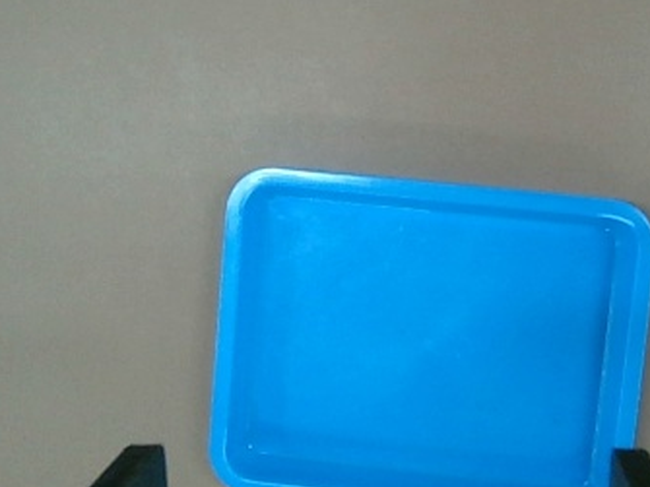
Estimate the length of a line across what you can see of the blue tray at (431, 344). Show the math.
True size ≈ 33.0 cm
Edge pixels: (219, 329), (640, 370)
Size in pixels = √((640 - 219)² + (370 - 329)²) = 423 px
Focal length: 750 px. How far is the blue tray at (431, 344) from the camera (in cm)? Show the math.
Depth = focal length · true size / size in pixels = 750 · 33.0 / 423 = 58.5 cm
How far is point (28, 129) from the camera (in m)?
0.609
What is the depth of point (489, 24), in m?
0.595
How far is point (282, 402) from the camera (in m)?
0.617
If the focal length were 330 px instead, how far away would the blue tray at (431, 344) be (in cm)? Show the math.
Depth = focal length · true size / size in pixels = 330 · 33.0 / 423 = 25.7 cm
